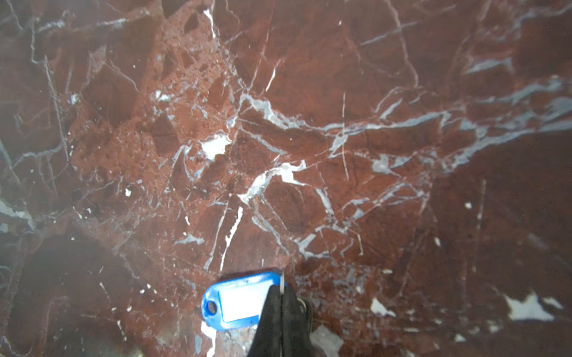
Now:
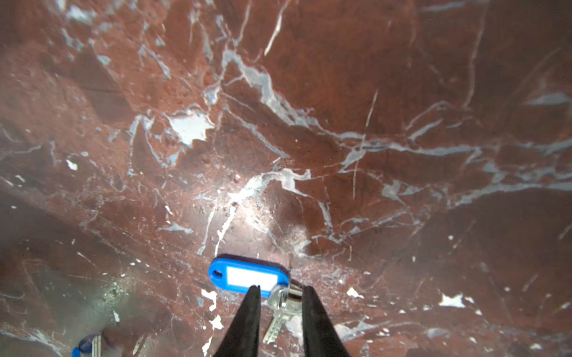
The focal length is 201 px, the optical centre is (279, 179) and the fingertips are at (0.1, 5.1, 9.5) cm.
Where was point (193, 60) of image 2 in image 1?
[222, 104]
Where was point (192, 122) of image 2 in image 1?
[216, 142]
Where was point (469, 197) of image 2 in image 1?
[462, 156]
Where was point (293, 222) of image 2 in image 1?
[295, 215]
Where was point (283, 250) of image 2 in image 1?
[288, 250]
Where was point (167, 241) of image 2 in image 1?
[179, 256]
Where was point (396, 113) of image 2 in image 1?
[364, 102]
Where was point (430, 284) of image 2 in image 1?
[476, 280]
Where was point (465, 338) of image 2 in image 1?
out of view
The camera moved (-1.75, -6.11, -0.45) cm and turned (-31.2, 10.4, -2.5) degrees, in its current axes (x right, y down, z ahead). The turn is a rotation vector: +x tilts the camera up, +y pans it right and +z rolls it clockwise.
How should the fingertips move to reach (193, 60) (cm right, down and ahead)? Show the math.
Same point in image 1: (222, 104)
Lens distortion: small
Corrected for the turn = (222, 104) rotated by (31.2, -10.4, 2.5) degrees = (142, -102)
Disparity in y = -102 - 60 = -162 px
Pixels from centre = -102 - 179 = -281 px
Depth = (focal length × move down - pixels from centre × move ahead) / disparity = (201 × (-6.11) - (-281) × (-0.45)) / (-162) = (-1228.11 - 126.45) / (-162) = -1354.56 / (-162) = 8.4 cm
Right of the camera ≈ -3.6 cm
Down from the camera ≈ -4.7 cm
From the fingertips = (right, down, depth) - fingertips = (-3.6, -4.7, 8.4) - (0.1, 5.1, 9.5) = (-3.7, -9.8, -1.1) cm
Would closing now pinch that exact spot? no
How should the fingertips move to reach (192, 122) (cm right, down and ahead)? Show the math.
Same point in image 1: (216, 142)
Lens distortion: small
Corrected for the turn = (216, 142) rotated by (31.2, -10.4, 2.5) degrees = (147, -18)
Disparity in y = -18 - 122 = -140 px
Pixels from centre = -18 - 179 = -197 px
Depth = (focal length × move down - pixels from centre × move ahead) / disparity = (201 × (-6.11) - (-197) × (-0.45)) / (-140) = (-1228.11 - 88.65) / (-140) = -1316.76 / (-140) = 9.4 cm
Right of the camera ≈ -4.1 cm
Down from the camera ≈ -2.5 cm
From the fingertips = (right, down, depth) - fingertips = (-4.1, -2.5, 9.4) - (0.1, 5.1, 9.5) = (-4.2, -7.6, -0.1) cm
Would closing now pinch that exact spot? no
